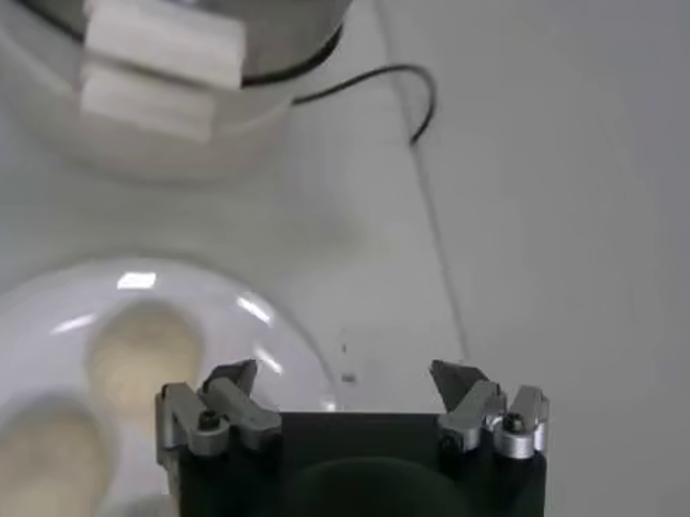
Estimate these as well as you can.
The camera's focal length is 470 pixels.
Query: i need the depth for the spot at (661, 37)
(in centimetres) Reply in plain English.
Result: The spot at (661, 37) appears at a camera distance of 37.0cm.
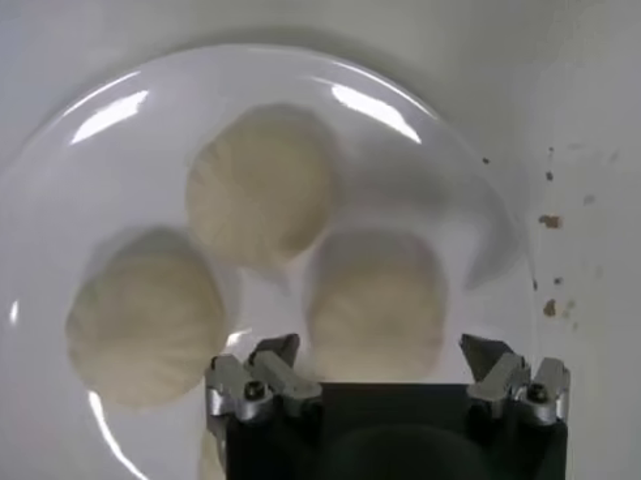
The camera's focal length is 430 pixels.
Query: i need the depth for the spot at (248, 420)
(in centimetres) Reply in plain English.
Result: The spot at (248, 420) appears at a camera distance of 14.2cm.
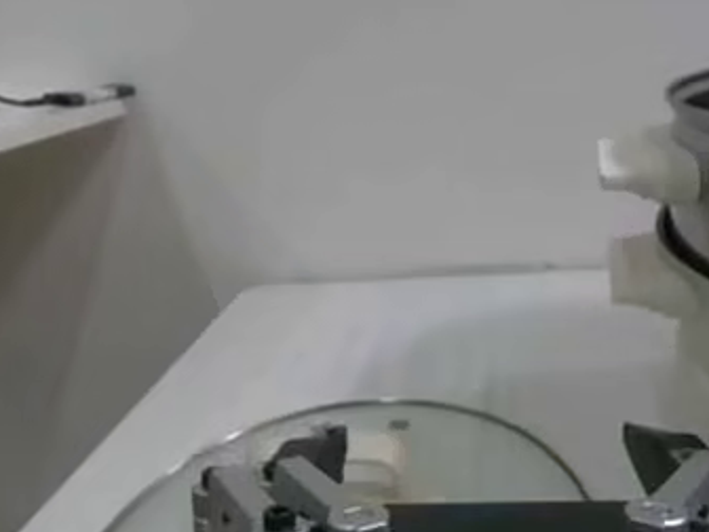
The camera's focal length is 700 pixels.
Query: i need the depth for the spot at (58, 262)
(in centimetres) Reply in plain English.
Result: The spot at (58, 262) appears at a camera distance of 84.9cm.
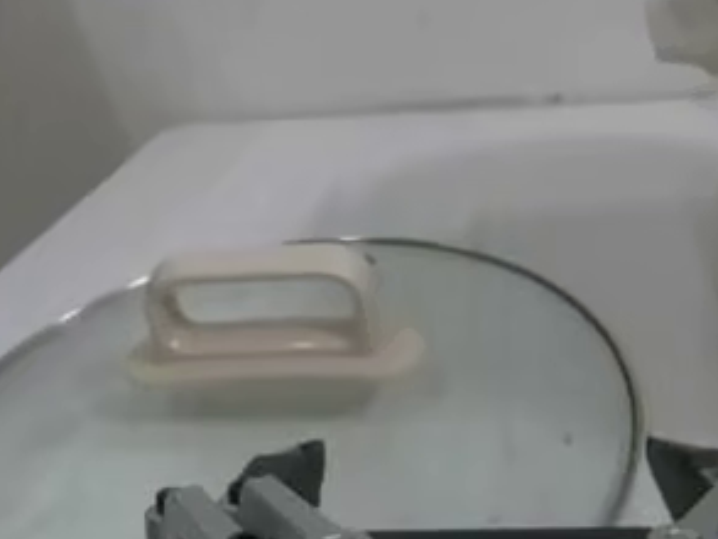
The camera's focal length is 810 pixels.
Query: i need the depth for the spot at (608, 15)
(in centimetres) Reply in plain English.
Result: The spot at (608, 15) appears at a camera distance of 62.5cm.
